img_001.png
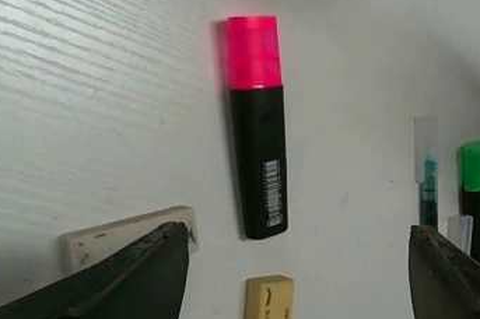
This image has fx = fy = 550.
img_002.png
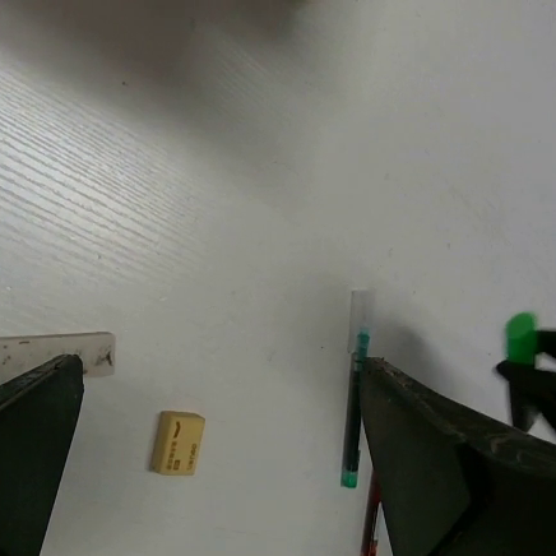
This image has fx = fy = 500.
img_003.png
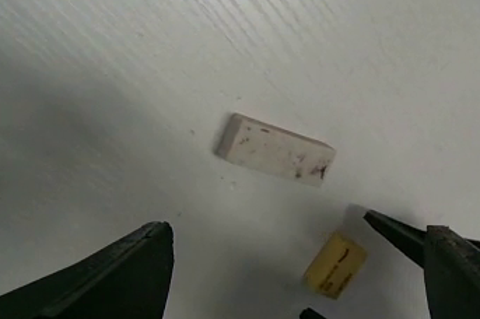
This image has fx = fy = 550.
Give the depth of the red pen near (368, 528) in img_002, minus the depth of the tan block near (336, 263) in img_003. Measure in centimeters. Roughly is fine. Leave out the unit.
8

